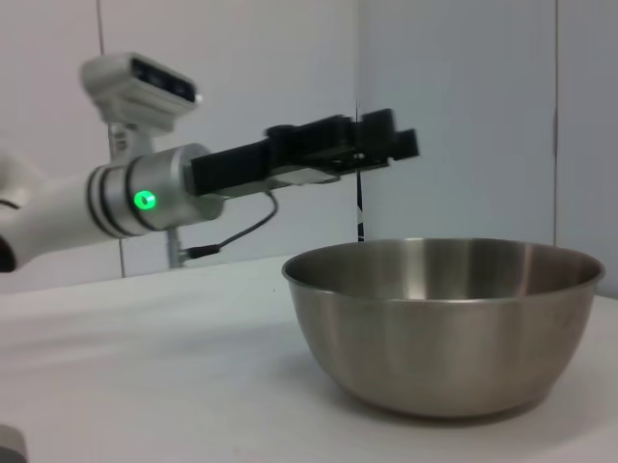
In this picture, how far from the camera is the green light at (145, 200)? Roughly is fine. 45cm
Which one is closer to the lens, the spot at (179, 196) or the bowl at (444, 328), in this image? The bowl at (444, 328)
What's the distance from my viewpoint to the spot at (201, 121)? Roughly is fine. 89cm
